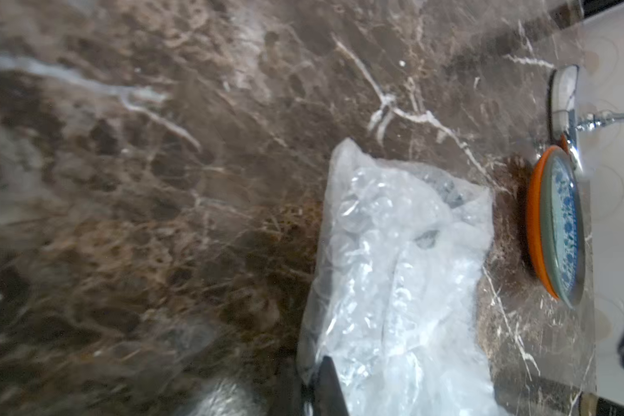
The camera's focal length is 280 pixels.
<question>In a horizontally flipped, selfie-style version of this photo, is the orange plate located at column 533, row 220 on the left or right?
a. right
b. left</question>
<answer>b</answer>
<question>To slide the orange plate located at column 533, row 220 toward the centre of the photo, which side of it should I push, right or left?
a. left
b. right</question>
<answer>b</answer>
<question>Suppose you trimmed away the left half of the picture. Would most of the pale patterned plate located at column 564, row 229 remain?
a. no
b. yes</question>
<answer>b</answer>
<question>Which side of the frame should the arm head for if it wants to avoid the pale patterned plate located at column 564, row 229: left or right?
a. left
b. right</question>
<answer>a</answer>
